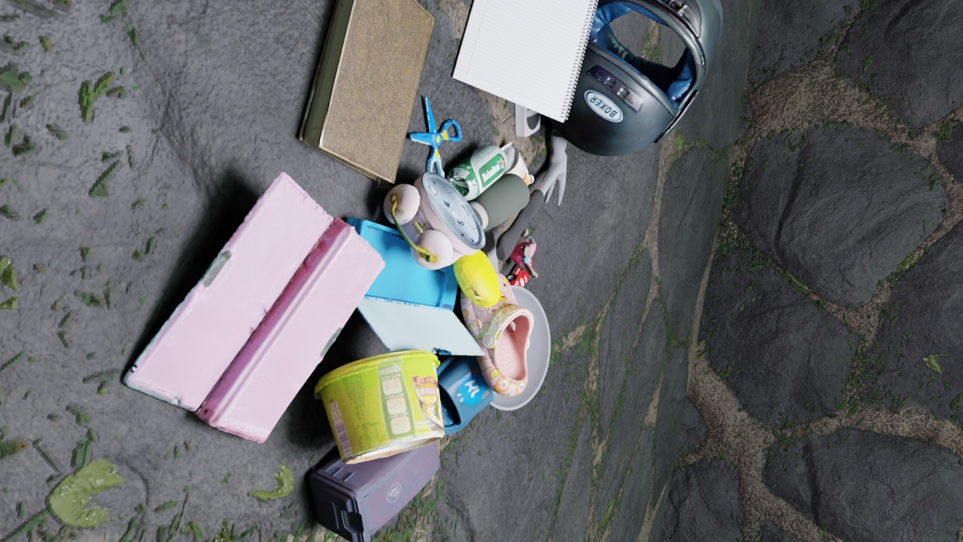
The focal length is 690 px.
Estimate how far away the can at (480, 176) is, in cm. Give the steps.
Edges: (456, 189), (502, 149)
True size across the line of sight ≈ 8.7 cm
Size in the image = √((502 − 456)² + (189 − 149)²) = 61 px
Distance from the camera = focal length × true size / size in the image = 690 × 8.7 / 61 = 98.4 cm
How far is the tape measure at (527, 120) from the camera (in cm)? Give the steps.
Edges: (522, 106), (522, 137)
True size across the line of sight ≈ 5.1 cm
Size in the image = 137 − 106 = 31 px
Distance from the camera = focal length × true size / size in the image = 690 × 5.1 / 31 = 113.5 cm
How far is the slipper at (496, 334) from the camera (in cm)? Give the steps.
Edges: (464, 292), (500, 394)
True size across the line of sight ≈ 15.6 cm
Size in the image = √((500 − 464)² + (394 − 292)²) = 108 px
Distance from the camera = focal length × true size / size in the image = 690 × 15.6 / 108 = 99.7 cm
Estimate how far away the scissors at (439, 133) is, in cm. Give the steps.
Edges: (423, 96), (445, 177)
True size across the line of sight ≈ 11.2 cm
Size in the image = √((445 − 423)² + (177 − 96)²) = 84 px
Distance from the camera = focal length × true size / size in the image = 690 × 11.2 / 84 = 92.0 cm
